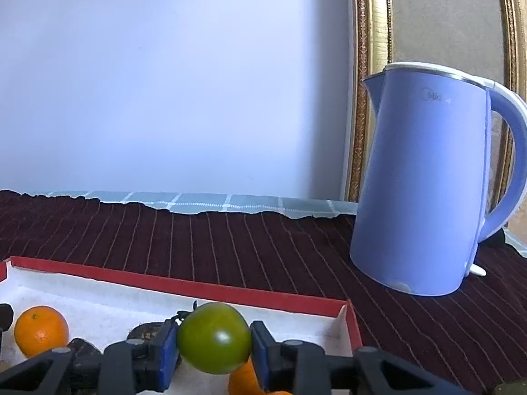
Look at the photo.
1. For a viewer looking at a mirror reflection of this photo, which item sits on the left-hand side, the orange seen at <41, 330> or the green tomato seen at <214, 338>?
The green tomato
2. Does a push to the right in the image carry the blue electric kettle toward or away from the orange seen at <41, 330>?
Away from
3. Would a robot be mistaken if it reported that the blue electric kettle appears left of the green tomato seen at <214, 338> in the camera image?
Yes
4. If a lamp at the camera lit two equally pale objects, which would get less light, the green tomato seen at <214, 338> or the orange seen at <41, 330>?
The orange
5. Sorting objects by depth in ascending order, with depth measured from the camera, which comes last, the blue electric kettle or the green tomato seen at <214, 338>?
The blue electric kettle
